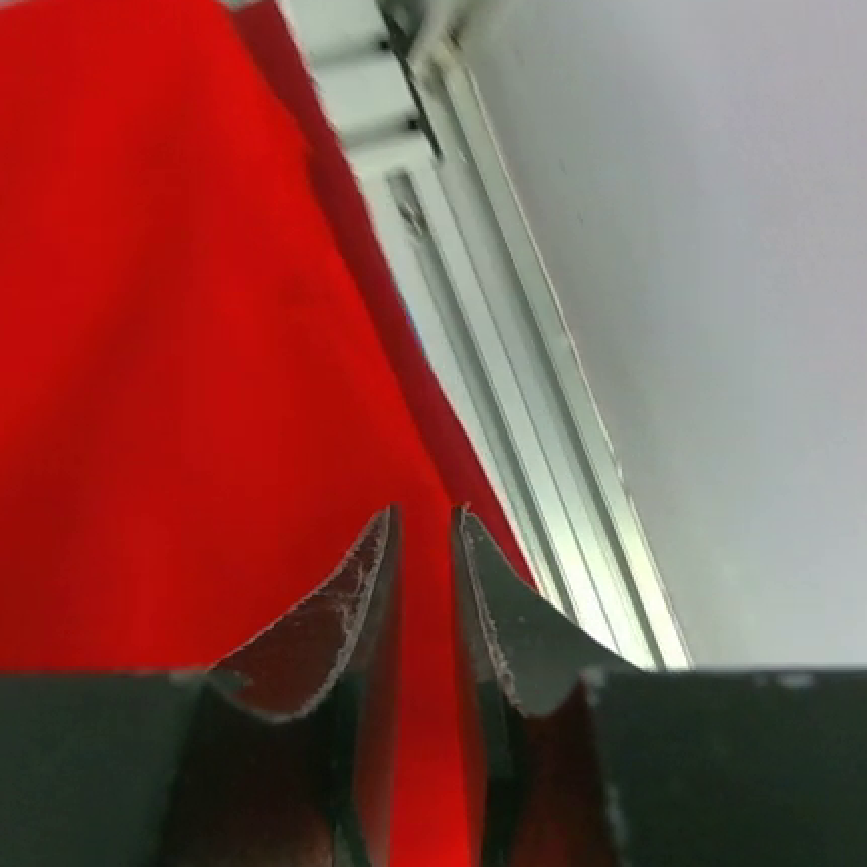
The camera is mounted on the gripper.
Moving straight along its axis, the tool tip reaches the level of the red cloth near (105,409) after 2.3 centimeters.
In the left-right direction, the red cloth near (105,409) is displaced from the claw by 6.4 centimeters to the left.
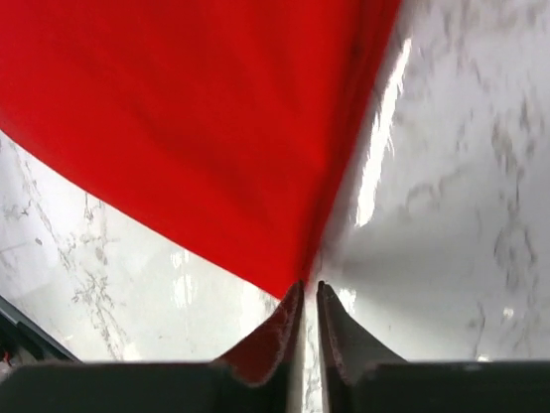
Moving straight along its axis, the tool tip reaches the level of the red cloth near (206,116) after 5.7 centimeters.
In the left-right direction, the red cloth near (206,116) is displaced from the claw by 4.2 centimeters to the left.
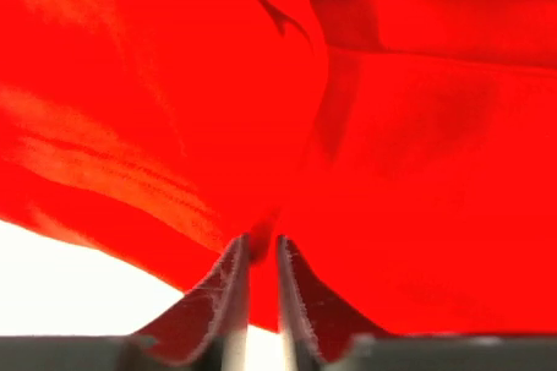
Moving straight along its axis, the tool tip reaches the level of the red cloth near (405,80) after 3.7 centimeters.
In the left-right direction, the red cloth near (405,80) is displaced from the claw by 4.4 centimeters to the right.
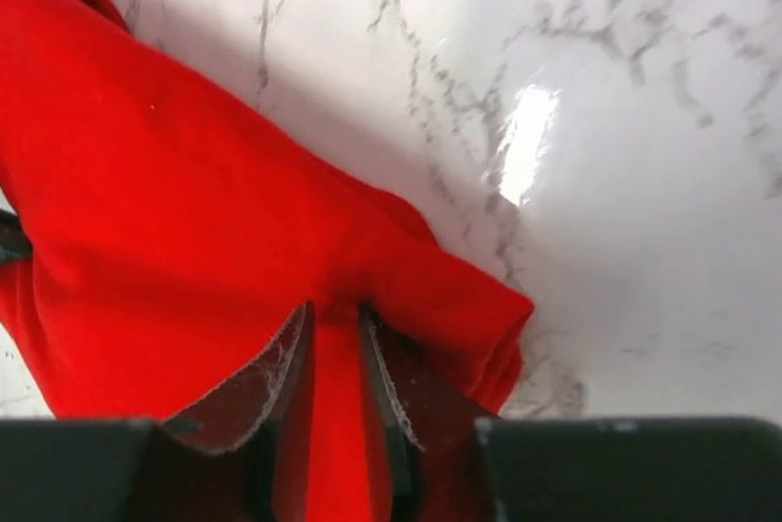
Moving straight along its axis, the tool tip reaches the level of the red cloth near (182,223) after 4.1 centimeters.
In the left-right direction, the red cloth near (182,223) is displaced from the claw by 5.0 centimeters to the left.
